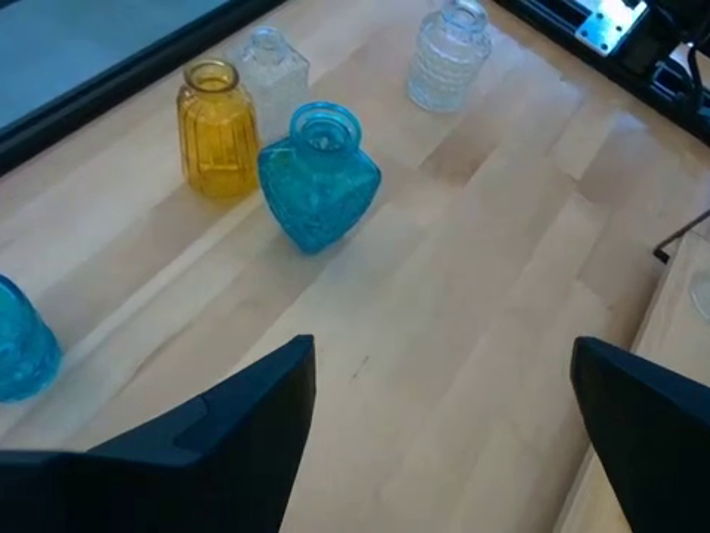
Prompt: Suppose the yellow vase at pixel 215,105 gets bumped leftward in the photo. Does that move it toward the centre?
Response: no

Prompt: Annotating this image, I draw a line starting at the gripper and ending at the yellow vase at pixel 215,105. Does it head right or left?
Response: left

